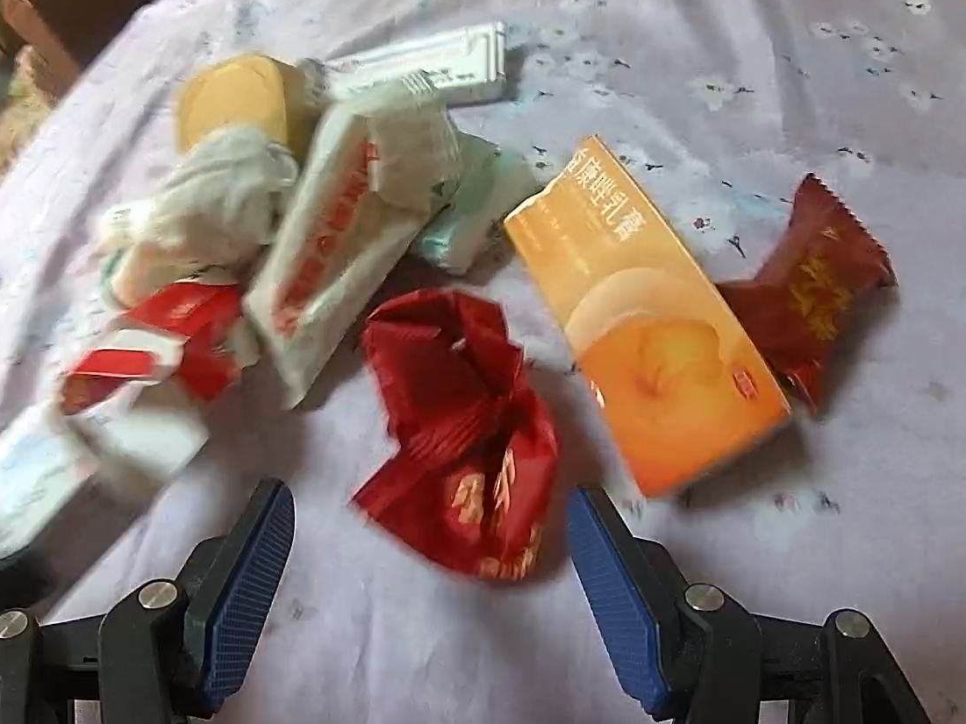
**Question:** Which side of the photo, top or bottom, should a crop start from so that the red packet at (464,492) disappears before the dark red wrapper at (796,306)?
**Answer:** bottom

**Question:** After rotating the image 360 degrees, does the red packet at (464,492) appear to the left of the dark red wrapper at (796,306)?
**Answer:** yes

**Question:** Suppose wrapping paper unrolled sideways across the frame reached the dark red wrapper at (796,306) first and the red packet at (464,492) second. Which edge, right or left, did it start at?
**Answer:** right

